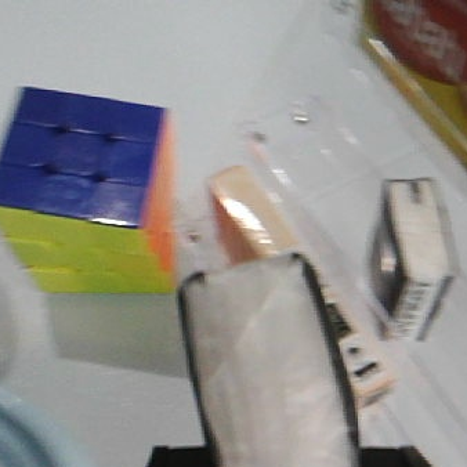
If you measured from the camera, would the tissue or the small pale packet be closer?
The tissue

Give an estimate of the overall length of the small pale packet.
8.0cm

